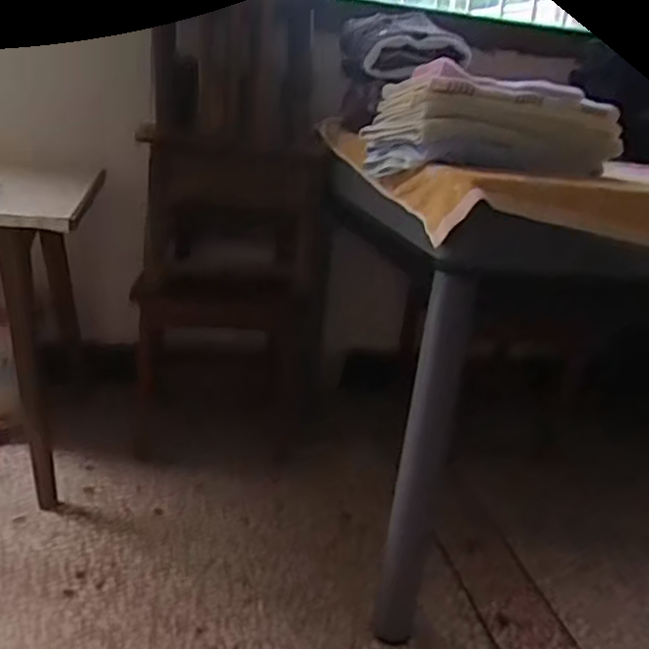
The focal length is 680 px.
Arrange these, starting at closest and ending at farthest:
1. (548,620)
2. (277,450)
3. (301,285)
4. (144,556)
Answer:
(548,620) → (144,556) → (301,285) → (277,450)

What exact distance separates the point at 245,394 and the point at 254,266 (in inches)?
15.81

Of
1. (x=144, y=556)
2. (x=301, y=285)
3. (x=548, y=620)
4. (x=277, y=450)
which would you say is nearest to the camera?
(x=548, y=620)

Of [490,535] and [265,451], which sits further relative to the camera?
[265,451]

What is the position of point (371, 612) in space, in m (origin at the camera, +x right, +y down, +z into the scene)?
(0.082, 0.505, 1.194)

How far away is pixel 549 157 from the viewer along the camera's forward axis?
1.119 meters

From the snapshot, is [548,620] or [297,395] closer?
[548,620]

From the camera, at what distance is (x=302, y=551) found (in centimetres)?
136.6

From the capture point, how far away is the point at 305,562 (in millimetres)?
1329

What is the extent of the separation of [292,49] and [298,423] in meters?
1.002

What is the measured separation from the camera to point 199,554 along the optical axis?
1344mm

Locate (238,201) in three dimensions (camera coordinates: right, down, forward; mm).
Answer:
(-227, -326, 1799)

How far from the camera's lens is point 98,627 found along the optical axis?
44.74 inches

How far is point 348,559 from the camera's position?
4.386ft

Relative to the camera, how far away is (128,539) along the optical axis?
136.9 cm

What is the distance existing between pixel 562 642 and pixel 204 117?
1.407 m

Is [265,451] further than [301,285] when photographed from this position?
Yes

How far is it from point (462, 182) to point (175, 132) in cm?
107.8

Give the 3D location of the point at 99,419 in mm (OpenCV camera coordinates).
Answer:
(-533, 225, 1613)

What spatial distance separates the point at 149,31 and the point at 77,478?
3.570ft

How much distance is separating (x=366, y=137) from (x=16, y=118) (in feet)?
3.928

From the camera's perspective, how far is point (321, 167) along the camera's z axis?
5.666 feet

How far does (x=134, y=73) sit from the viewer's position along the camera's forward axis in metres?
1.765
